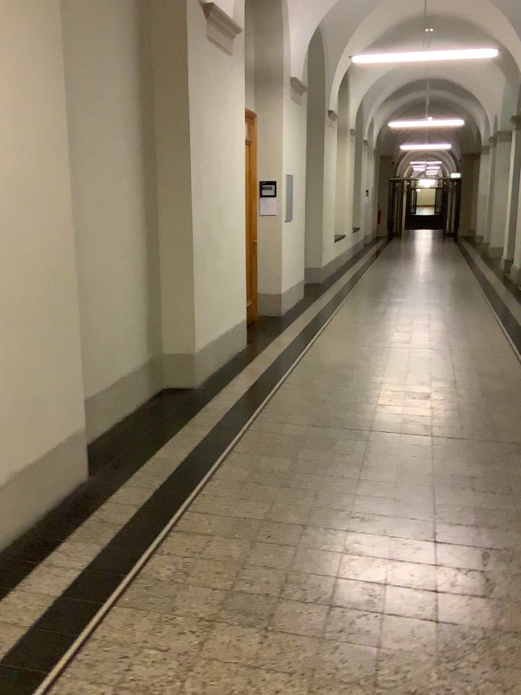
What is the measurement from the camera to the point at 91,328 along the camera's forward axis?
4210 millimetres

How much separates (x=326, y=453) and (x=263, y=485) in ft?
1.94

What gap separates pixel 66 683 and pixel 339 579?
44.5 inches

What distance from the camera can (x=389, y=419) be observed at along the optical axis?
15.4 feet

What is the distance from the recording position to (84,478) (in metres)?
3.72

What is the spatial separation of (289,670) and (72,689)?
70 cm

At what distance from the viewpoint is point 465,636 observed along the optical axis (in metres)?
2.43

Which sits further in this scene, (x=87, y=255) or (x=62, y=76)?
(x=87, y=255)

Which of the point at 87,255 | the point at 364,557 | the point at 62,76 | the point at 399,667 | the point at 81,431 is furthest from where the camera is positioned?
the point at 87,255

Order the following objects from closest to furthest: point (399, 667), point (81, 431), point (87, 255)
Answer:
point (399, 667) < point (81, 431) < point (87, 255)

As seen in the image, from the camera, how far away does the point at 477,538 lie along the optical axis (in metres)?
3.08

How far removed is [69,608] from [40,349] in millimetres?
1222

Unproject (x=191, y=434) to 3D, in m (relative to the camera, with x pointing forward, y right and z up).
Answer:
(4.35, -0.45, -0.57)

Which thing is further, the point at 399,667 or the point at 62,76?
the point at 62,76

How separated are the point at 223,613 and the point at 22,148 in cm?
214

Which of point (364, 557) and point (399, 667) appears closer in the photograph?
point (399, 667)

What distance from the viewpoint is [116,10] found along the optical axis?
4.28 m

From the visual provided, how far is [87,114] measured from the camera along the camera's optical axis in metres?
4.06

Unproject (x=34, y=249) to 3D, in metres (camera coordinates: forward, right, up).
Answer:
(3.10, -1.06, 0.46)

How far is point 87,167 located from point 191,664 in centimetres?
293

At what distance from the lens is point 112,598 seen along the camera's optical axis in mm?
2631

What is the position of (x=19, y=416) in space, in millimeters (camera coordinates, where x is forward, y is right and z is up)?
(3068, -1112, -315)

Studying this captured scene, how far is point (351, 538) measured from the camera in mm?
3092
